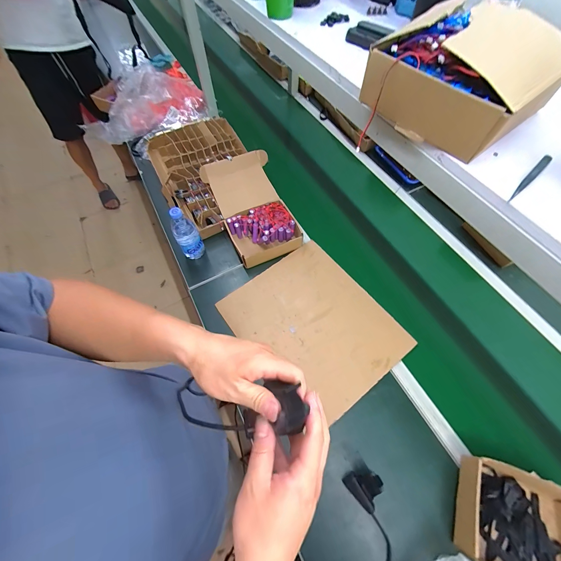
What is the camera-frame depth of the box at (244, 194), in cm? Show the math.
Edges: (226, 159), (272, 259)
True size across the view ≈ 38.7 cm
Size in pixels = √((272 - 226)² + (259 - 159)²) = 110 px
Focal length ≈ 260 px
Depth = focal length · true size / size in pixels = 260 · 38.7 / 110 = 91.5 cm
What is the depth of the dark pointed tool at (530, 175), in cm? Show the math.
Edges: (550, 155), (508, 202)
True size across the view ≈ 8.1 cm
Size in pixels = √((550 - 508)² + (202 - 155)²) = 63 px
Depth = focal length · true size / size in pixels = 260 · 8.1 / 63 = 33.4 cm
